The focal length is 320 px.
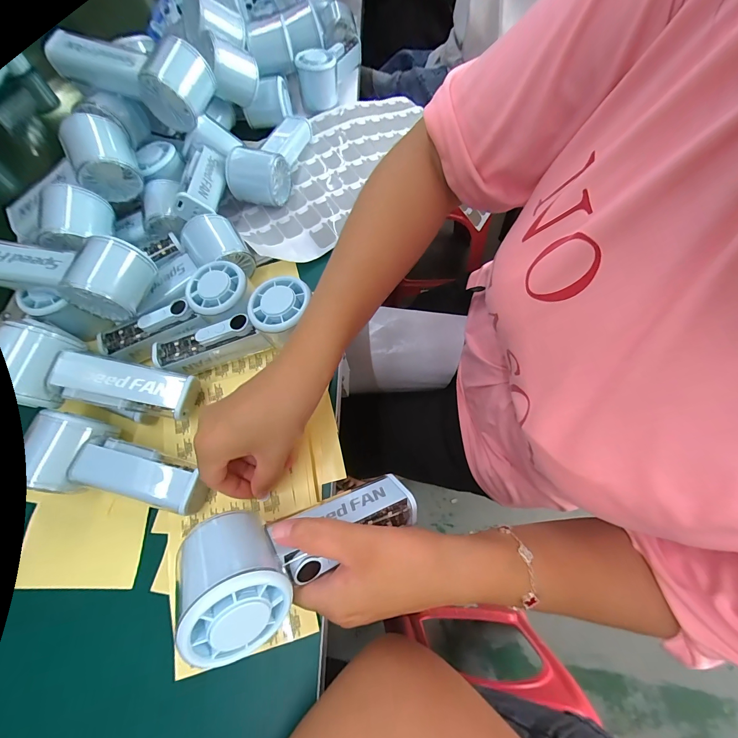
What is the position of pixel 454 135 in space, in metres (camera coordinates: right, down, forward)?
(0.063, -0.171, 0.238)

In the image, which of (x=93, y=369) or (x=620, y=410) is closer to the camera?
(x=620, y=410)

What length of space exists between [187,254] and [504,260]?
0.307 metres

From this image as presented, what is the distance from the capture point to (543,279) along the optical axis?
208 millimetres

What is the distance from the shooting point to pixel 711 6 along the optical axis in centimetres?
13.4

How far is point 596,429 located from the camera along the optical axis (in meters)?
0.196

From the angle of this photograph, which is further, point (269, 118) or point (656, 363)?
point (269, 118)

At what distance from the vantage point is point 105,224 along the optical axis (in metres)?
0.356

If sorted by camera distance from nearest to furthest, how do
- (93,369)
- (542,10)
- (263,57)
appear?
(542,10) < (93,369) < (263,57)

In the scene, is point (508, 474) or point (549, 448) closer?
point (549, 448)

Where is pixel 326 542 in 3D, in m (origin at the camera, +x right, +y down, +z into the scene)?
(-0.025, 0.102, 0.190)

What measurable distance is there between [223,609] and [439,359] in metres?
0.399

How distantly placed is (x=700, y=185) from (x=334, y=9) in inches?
25.52

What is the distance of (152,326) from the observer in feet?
1.014

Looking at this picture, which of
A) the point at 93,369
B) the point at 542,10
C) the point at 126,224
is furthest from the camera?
the point at 126,224

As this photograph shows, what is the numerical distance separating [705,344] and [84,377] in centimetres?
40.5

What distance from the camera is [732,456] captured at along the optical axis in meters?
0.156

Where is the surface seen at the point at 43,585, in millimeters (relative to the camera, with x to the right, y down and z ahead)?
(-265, 176, 265)

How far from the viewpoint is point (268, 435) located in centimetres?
22.2

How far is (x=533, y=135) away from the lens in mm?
212

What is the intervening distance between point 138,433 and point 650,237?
1.350 feet

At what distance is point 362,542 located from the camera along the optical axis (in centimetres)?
19.4

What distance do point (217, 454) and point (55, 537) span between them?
193 mm
